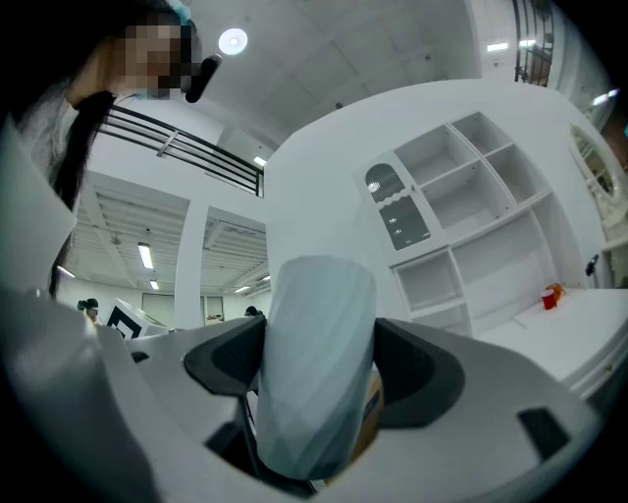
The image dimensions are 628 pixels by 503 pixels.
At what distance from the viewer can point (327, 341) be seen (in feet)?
0.216

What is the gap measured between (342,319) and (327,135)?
6.668 feet

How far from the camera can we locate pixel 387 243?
2.276 ft

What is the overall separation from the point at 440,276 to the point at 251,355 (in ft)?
3.170

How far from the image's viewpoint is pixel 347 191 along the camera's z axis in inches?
47.58

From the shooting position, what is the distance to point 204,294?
5.297 meters

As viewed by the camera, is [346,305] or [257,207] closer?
[346,305]

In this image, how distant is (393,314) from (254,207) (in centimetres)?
201.4

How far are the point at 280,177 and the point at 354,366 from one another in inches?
90.25

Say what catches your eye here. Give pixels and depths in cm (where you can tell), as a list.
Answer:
- shelf [461, 212]
- cup [317, 373]: 6.1 cm

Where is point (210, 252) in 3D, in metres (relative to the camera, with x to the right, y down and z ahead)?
(-2.100, 0.081, 2.552)

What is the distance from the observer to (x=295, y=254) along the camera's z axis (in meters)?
1.489

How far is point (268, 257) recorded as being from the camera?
1803 millimetres

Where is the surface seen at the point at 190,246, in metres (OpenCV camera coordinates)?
(-1.162, -0.026, 1.123)

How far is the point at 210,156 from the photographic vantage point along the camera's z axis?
6.031 feet

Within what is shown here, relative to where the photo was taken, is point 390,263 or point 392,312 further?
point 392,312

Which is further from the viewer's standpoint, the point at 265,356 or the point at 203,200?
the point at 203,200

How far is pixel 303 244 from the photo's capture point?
1440 mm
